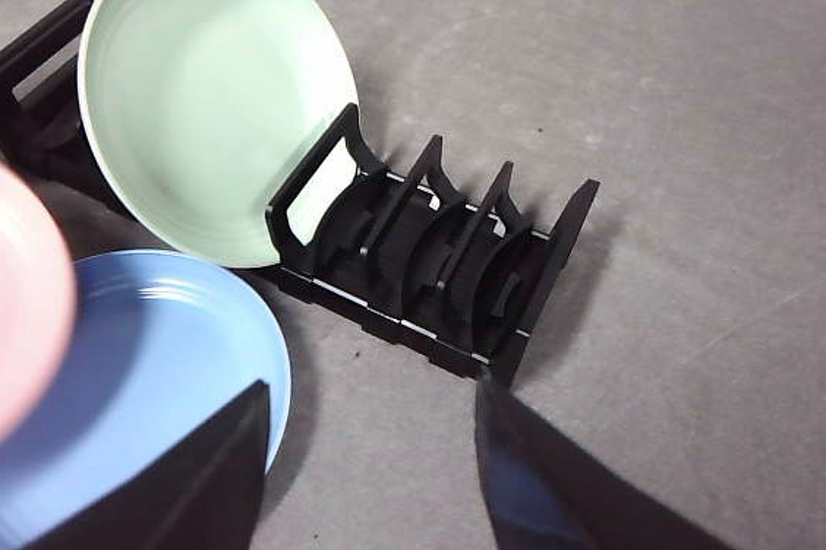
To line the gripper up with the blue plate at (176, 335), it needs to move 11.9 cm left.
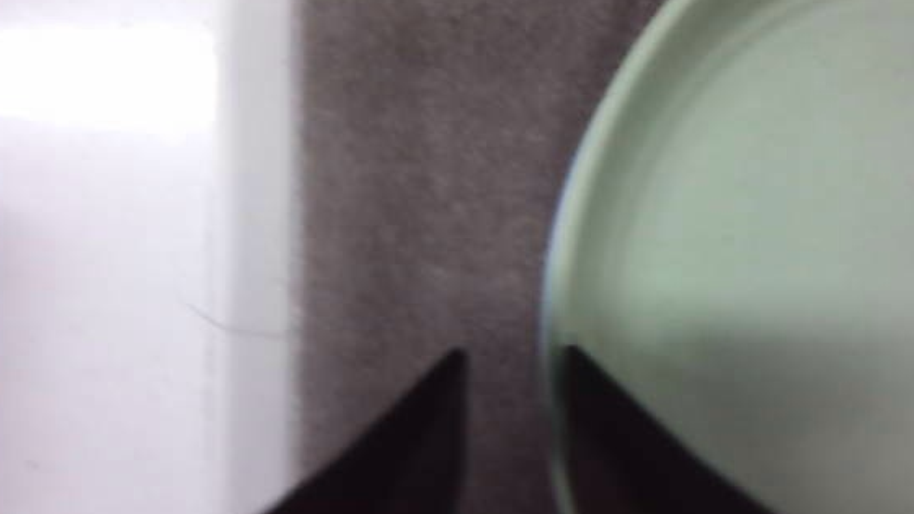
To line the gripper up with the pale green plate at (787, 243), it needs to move 6.4 cm right.
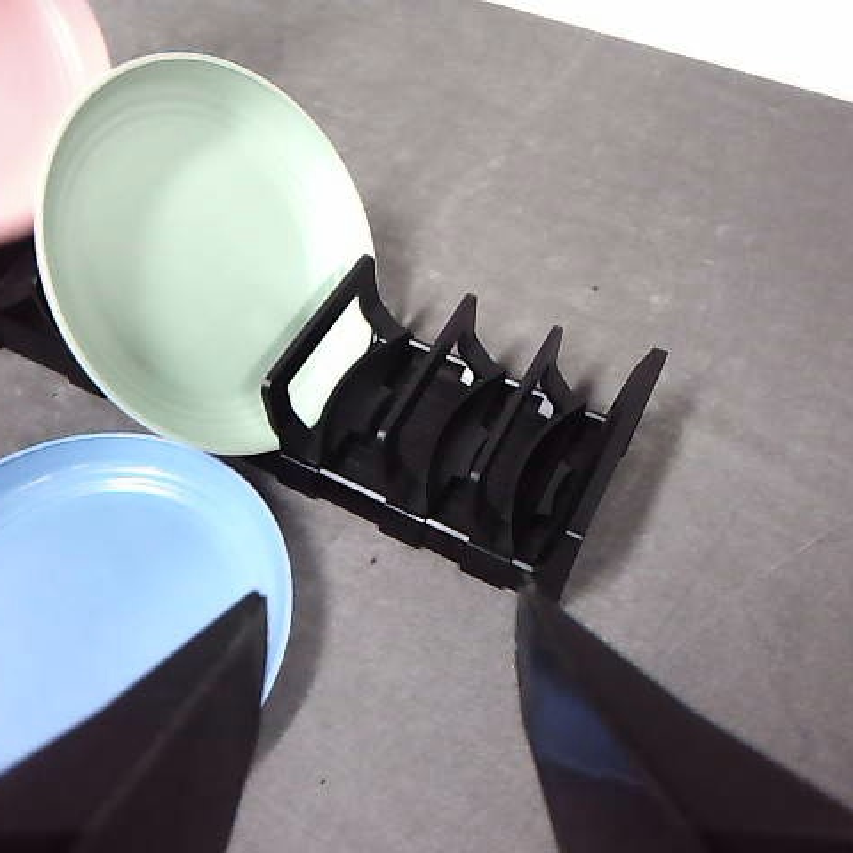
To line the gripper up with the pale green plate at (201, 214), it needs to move 9.9 cm left.
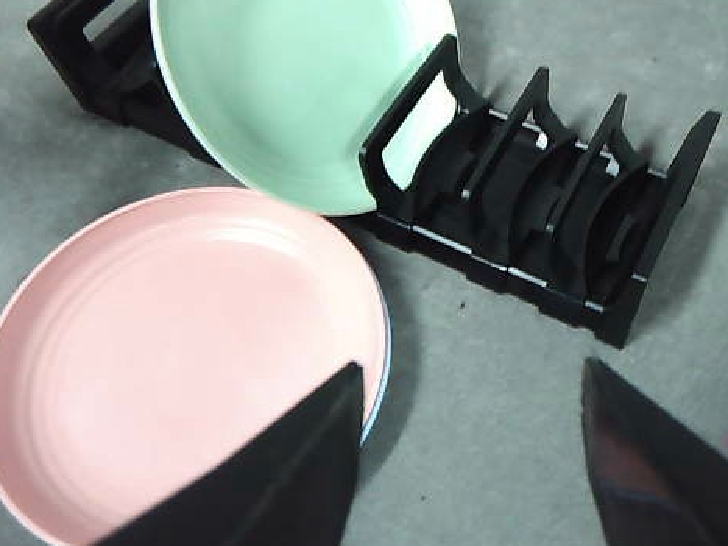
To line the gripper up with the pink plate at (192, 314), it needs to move 15.7 cm left.
